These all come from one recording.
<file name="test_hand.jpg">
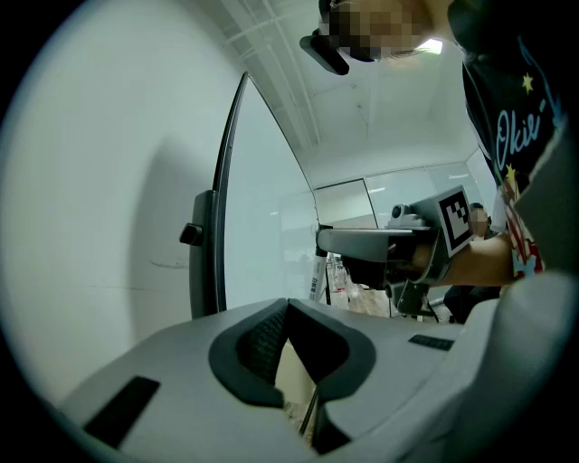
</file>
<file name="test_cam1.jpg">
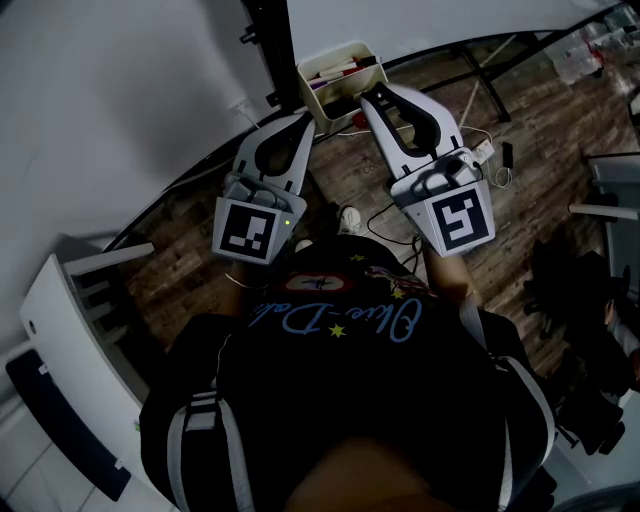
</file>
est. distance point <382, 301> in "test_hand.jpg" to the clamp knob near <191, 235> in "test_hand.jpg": 115 inches
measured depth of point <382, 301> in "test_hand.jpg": 80 inches
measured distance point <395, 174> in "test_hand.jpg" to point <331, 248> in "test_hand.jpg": 104 inches
